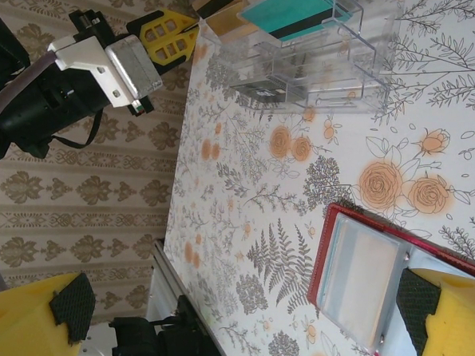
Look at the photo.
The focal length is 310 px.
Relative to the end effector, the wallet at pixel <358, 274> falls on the right.
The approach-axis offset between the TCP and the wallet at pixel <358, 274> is 12.7 cm.
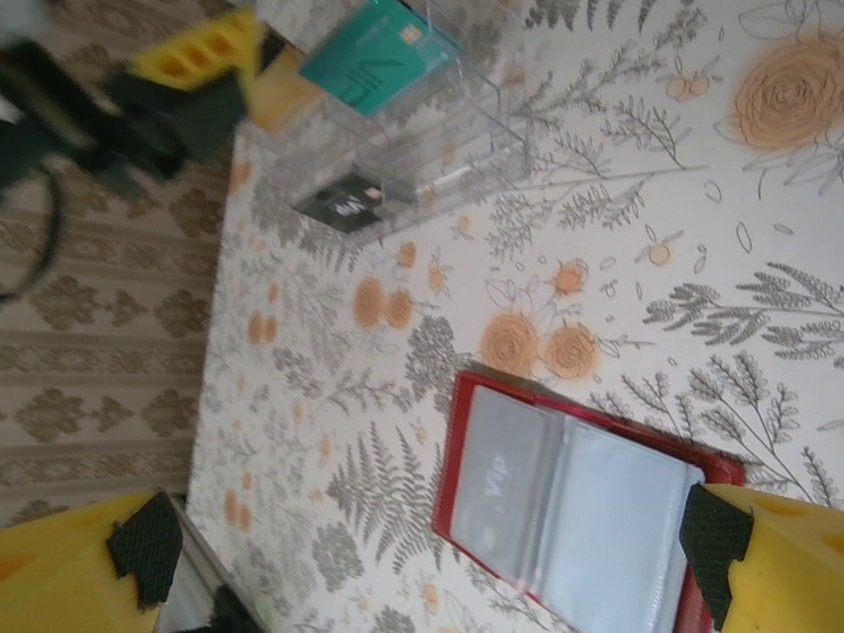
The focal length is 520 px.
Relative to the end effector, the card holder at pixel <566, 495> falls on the right.
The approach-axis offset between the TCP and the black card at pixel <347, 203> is 31.2 cm.
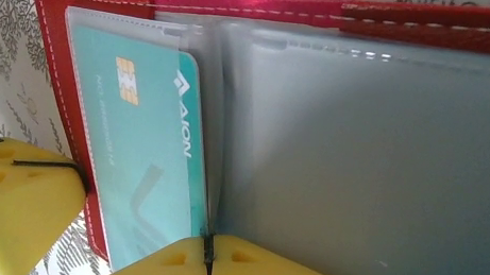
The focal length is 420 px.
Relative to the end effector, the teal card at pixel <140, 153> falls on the left.
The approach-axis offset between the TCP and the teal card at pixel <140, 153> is 2.1 cm.
